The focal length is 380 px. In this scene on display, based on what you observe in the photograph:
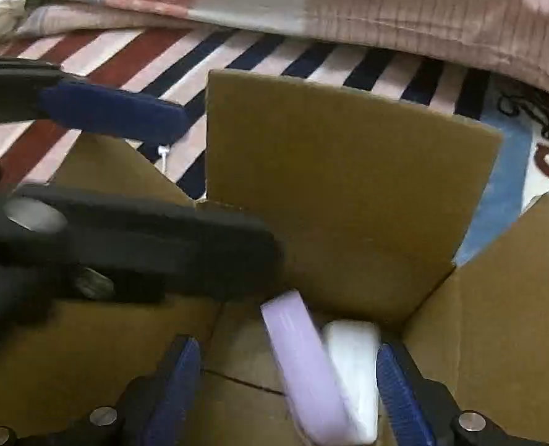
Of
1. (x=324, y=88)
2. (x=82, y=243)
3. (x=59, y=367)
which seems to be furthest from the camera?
(x=324, y=88)

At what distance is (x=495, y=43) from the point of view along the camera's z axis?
0.321 metres

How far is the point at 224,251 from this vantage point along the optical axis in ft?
0.253

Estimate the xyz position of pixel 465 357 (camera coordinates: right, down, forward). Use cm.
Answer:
(8.3, 5.7, 14.3)

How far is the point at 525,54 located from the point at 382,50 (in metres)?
0.199

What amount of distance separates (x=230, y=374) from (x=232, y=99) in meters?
0.177

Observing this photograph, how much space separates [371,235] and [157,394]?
132mm

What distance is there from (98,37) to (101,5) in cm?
5.6

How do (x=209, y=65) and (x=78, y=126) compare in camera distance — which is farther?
(x=209, y=65)

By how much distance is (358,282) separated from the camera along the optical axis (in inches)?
8.57

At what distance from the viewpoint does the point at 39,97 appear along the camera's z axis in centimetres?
11.3

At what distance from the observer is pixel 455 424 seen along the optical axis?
69 mm

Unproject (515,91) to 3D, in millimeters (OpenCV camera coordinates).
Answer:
(319, -183, 414)

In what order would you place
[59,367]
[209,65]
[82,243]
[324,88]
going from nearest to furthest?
[82,243]
[59,367]
[324,88]
[209,65]

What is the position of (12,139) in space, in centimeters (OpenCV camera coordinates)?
(-33.0, -11.1, 39.0)

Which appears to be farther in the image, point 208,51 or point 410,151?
point 208,51

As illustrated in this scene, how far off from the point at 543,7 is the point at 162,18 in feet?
1.613

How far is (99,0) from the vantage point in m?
0.477

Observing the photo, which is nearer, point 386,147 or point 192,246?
point 192,246

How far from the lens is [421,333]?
0.649 feet

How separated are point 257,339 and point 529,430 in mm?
192

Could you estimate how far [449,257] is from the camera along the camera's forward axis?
6.97 inches

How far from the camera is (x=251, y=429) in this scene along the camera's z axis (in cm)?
22.1
